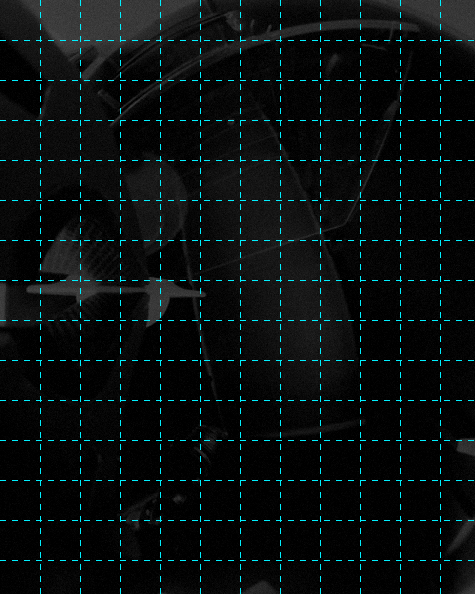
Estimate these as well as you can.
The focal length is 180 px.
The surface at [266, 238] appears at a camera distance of 0.312m.
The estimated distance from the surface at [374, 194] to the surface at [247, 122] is 0.400m.
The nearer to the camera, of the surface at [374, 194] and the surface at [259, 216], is the surface at [374, 194].
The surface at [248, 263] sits 0.322m from the camera.
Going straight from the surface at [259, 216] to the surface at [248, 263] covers 0.091m.
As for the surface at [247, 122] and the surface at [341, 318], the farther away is the surface at [247, 122].
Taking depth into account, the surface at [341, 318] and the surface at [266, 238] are 0.190m apart.
